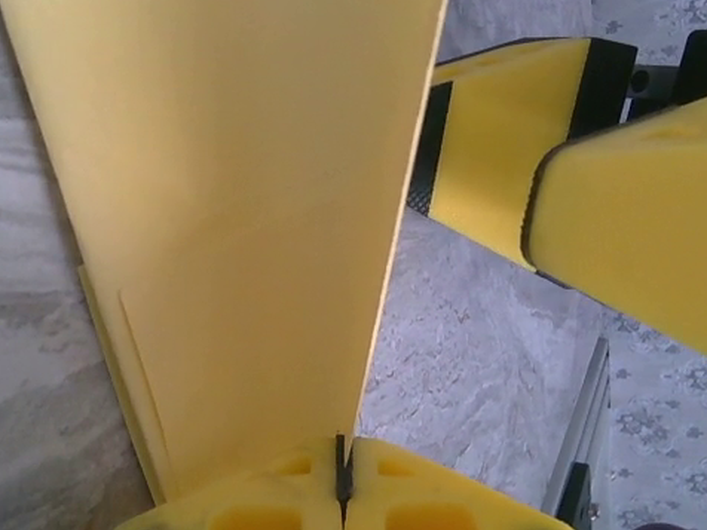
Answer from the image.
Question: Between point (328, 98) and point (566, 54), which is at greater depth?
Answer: Point (566, 54).

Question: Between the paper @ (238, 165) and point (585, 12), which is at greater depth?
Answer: Point (585, 12).

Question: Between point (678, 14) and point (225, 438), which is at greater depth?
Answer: Point (678, 14).

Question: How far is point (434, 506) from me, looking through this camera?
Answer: About 7.0 centimetres.

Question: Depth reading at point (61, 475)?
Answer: About 7.1 centimetres.

